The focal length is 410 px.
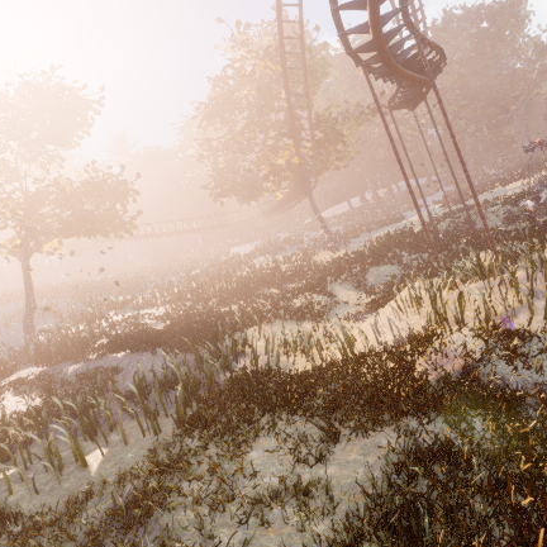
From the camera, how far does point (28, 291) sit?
2481 cm

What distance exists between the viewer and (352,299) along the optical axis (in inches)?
828

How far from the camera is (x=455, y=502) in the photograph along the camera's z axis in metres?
5.63

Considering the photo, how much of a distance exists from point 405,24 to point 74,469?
617 inches

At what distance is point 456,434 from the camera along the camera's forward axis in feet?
22.8

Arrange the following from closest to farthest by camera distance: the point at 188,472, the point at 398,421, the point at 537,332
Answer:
the point at 398,421, the point at 188,472, the point at 537,332

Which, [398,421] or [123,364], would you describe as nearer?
[398,421]

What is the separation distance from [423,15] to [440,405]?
32102 mm

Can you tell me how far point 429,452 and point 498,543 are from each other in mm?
2350

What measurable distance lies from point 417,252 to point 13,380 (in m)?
21.8

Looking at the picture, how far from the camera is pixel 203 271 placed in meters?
39.6

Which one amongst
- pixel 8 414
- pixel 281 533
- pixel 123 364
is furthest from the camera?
pixel 123 364

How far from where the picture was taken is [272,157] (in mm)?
31851

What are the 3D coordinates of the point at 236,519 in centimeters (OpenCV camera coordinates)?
(-53, 372, 631)

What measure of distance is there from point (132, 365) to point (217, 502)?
39.5 feet

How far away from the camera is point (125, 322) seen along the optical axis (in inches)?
1092

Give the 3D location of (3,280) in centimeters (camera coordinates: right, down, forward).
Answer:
(-3777, 89, 6051)

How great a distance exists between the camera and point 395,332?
12.6 metres

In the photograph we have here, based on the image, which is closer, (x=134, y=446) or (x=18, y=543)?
(x=18, y=543)

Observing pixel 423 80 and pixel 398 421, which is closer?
pixel 398 421

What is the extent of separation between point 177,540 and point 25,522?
3.71 m

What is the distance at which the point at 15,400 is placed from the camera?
55.4 ft

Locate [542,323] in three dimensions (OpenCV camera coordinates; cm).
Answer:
(693, 128, 991)
